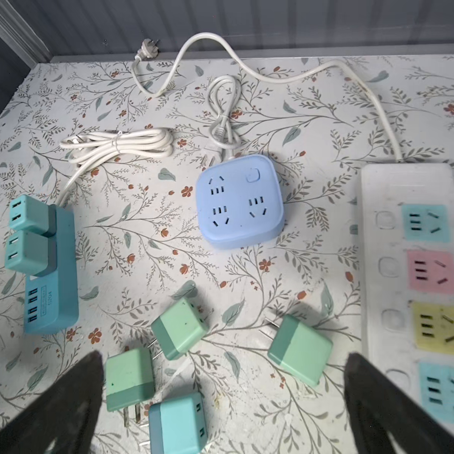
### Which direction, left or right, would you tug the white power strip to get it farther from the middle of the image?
Right.

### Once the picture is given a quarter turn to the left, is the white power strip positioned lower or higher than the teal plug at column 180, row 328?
Higher.

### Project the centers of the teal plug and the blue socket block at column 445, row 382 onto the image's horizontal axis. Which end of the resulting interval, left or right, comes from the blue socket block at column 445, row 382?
Right.

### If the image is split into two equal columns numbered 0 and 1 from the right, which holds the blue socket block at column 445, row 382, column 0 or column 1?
Column 0.

